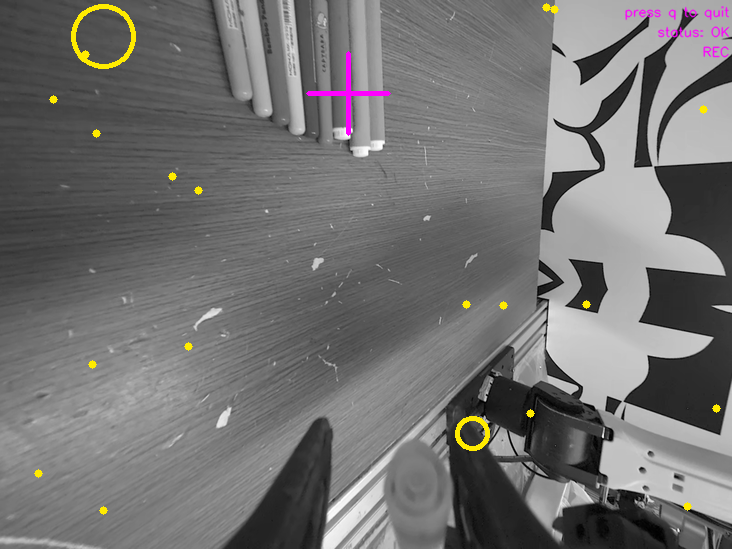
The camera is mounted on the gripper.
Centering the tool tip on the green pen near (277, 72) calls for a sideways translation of 6 centimetres to the left.
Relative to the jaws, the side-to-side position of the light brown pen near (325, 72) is 4 centimetres to the left.
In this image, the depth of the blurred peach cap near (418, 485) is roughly 8 centimetres.
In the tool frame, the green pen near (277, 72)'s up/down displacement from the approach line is 10 centimetres up.
